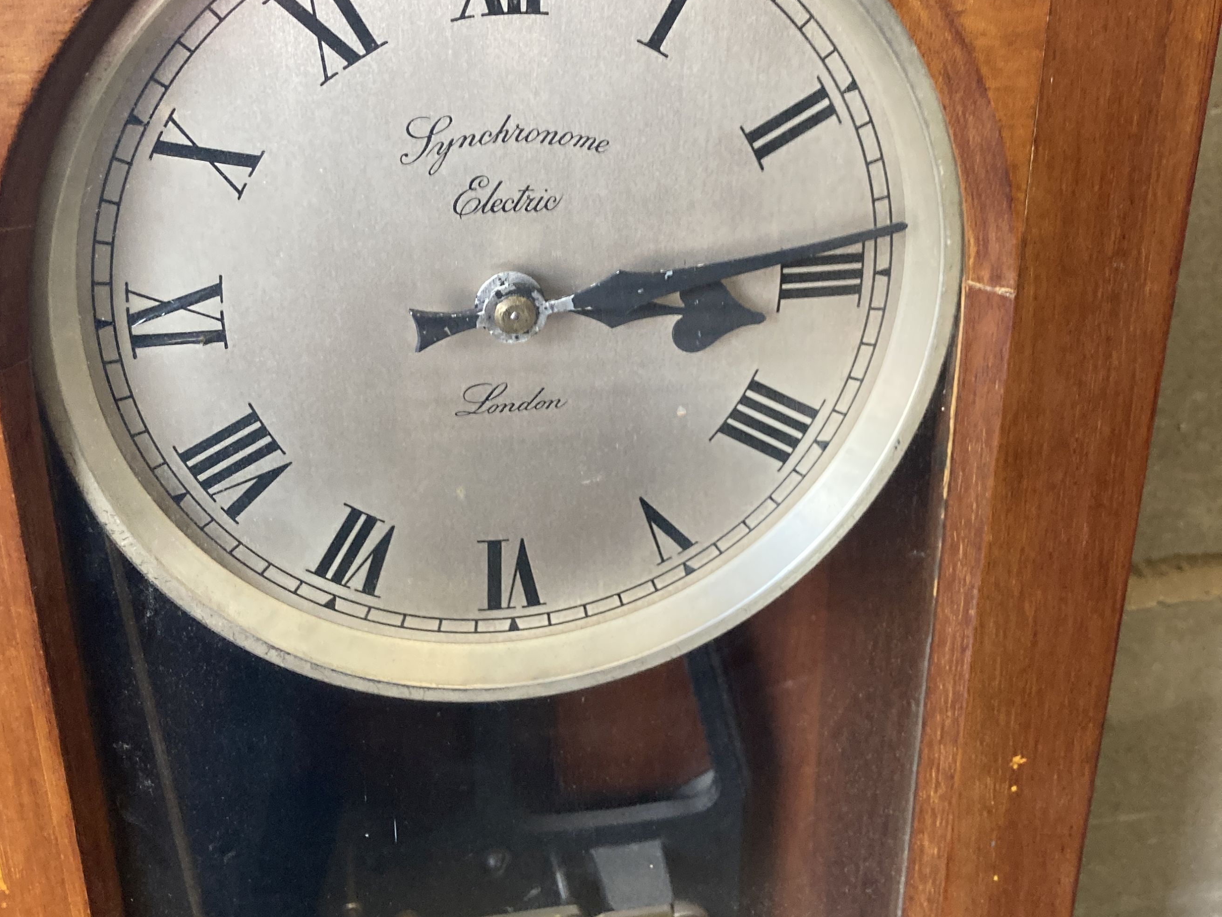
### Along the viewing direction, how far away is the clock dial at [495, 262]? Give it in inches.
15.5 in

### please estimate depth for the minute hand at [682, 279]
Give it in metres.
0.396 m

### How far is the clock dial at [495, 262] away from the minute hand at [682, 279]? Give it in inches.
1.6 in

